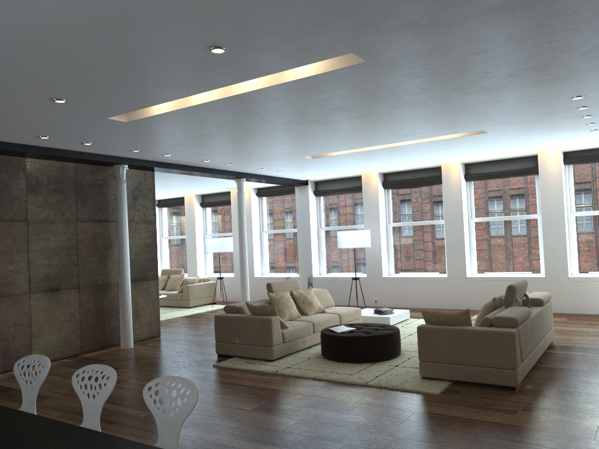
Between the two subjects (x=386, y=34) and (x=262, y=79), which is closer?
(x=386, y=34)

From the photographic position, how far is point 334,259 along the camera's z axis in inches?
494

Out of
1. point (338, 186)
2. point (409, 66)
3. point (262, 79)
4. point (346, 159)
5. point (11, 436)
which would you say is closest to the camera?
point (11, 436)

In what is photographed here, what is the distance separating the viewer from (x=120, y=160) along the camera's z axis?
8.04m

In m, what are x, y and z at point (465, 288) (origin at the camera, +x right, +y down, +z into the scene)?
(3.36, 1.30, 10.49)

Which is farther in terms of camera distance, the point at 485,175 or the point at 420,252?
the point at 420,252

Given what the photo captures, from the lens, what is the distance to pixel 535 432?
4.03 metres

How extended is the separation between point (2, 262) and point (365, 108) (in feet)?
16.9

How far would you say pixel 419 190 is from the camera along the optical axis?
11.4m

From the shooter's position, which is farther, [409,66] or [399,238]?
[399,238]

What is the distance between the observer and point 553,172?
9.60m

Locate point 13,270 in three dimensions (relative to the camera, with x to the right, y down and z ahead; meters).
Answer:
(-3.87, 0.62, 7.01)

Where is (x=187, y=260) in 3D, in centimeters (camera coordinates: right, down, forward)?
(-320, 103, 1483)

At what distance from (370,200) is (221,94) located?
7.02 meters

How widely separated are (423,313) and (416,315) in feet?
14.9

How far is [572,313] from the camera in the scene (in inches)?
371

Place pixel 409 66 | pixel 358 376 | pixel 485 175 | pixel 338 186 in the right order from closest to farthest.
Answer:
pixel 409 66 → pixel 358 376 → pixel 485 175 → pixel 338 186

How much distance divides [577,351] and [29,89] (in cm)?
684

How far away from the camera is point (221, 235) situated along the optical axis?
1456cm

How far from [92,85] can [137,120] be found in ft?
4.29

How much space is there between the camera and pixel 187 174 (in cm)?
968

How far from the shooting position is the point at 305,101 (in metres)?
5.33

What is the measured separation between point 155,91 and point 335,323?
15.3ft
